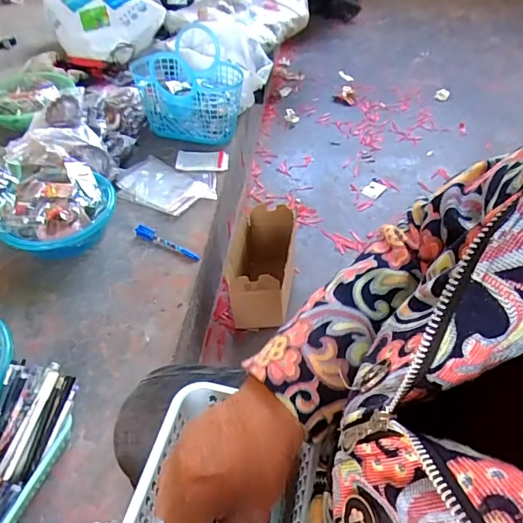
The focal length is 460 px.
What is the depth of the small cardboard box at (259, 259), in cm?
100.3
